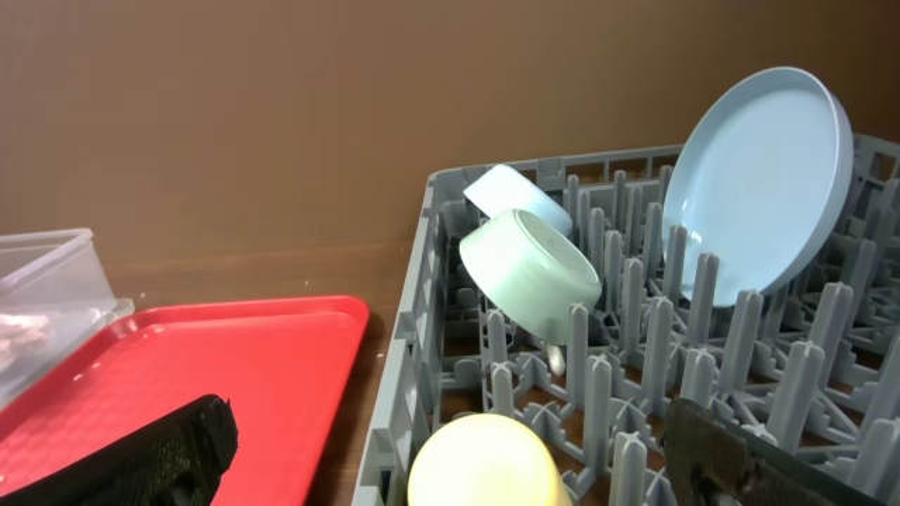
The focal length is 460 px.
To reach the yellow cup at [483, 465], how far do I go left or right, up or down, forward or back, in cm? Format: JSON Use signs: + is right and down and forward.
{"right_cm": 1, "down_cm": 8, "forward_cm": 6}
